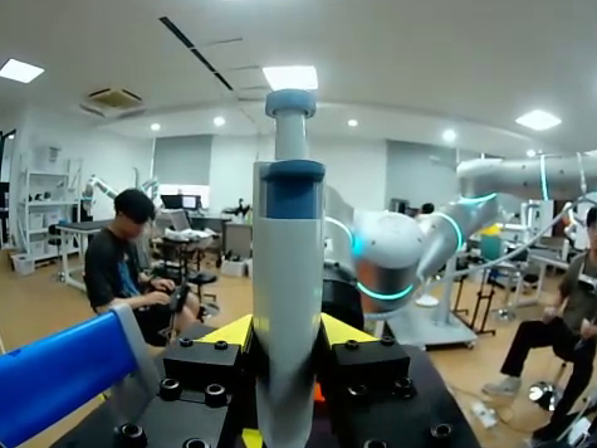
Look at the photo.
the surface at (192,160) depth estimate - 5.44 meters
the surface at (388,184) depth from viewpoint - 5.23 meters
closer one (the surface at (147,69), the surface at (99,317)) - the surface at (99,317)
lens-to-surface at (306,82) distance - 2.89 meters
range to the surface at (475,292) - 3.33 meters
